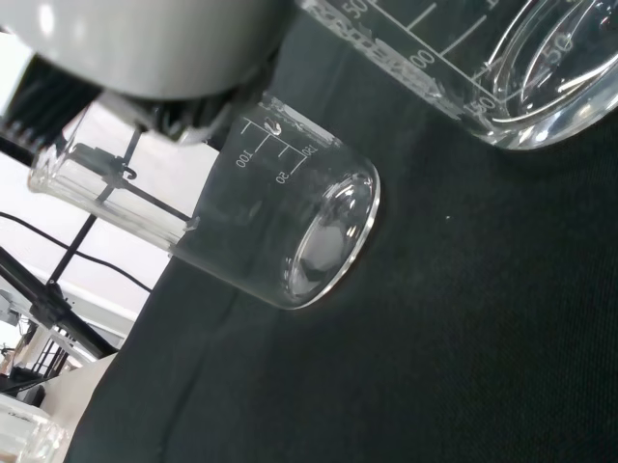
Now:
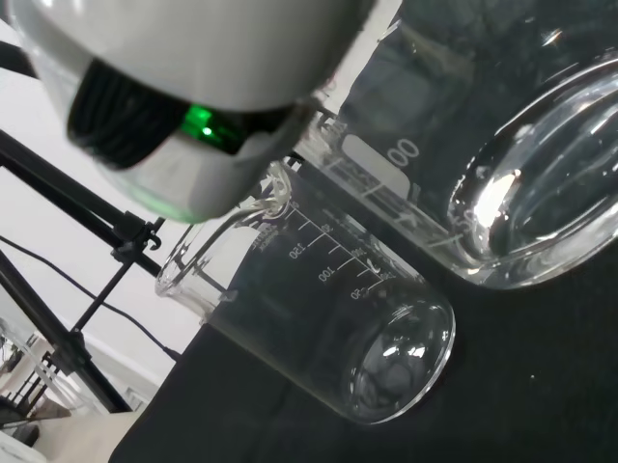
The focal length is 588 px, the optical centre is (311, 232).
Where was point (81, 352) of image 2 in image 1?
[60, 303]
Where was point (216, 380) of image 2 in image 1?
[179, 305]
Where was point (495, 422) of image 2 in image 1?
[412, 275]
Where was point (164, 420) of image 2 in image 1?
[137, 353]
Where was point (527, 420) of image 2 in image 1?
[441, 263]
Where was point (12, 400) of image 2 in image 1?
[36, 371]
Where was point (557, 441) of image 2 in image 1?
[468, 277]
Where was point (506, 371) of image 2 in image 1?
[424, 221]
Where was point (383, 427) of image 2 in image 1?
[312, 308]
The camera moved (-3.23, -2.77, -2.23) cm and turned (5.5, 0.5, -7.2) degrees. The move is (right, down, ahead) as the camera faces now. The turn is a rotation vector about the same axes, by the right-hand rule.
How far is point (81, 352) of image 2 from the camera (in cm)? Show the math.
Same point in image 1: (60, 303)
Lens distortion: small
Corrected for the turn = (60, 303) rotated by (-5.5, -0.5, 7.2) degrees = (40, 328)
Parallax in x = 40 - 81 = -41 px
Pixels from centre = 40 - 311 = -271 px
Depth = (focal length · move right - pixels from centre · move ahead) / parallax = (588 · (-3.23) - (-271) · (-2.23)) / (-41) = (-1899.24 - 604.33) / (-41) = -2503.57 / (-41) = 61.1 cm
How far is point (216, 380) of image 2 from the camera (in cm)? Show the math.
Same point in image 1: (179, 305)
Lens distortion: small
Corrected for the turn = (179, 305) rotated by (-5.5, -0.5, 7.2) degrees = (160, 345)
Parallax in x = 160 - 216 = -56 px
Pixels from centre = 160 - 311 = -151 px
Depth = (focal length · move right - pixels from centre · move ahead) / parallax = (588 · (-3.23) - (-151) · (-2.23)) / (-56) = (-1899.24 - 336.73) / (-56) = -2235.97 / (-56) = 39.9 cm
